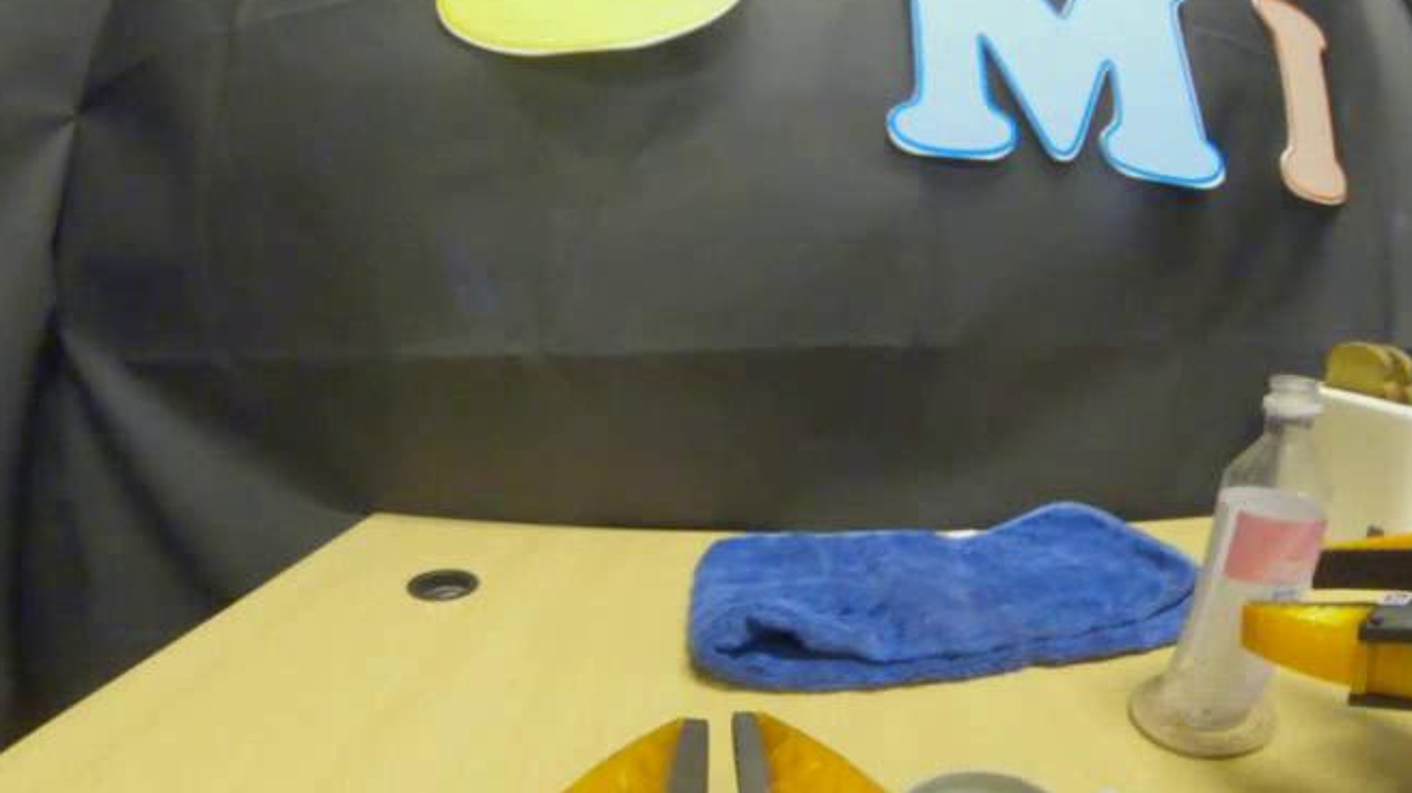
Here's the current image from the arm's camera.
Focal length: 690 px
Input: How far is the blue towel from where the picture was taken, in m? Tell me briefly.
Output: Estimated at 0.415 m.
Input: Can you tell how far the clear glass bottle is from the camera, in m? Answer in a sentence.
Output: It's about 0.247 m away.
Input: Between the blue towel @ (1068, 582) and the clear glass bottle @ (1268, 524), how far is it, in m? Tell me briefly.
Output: Estimated: 0.184 m.
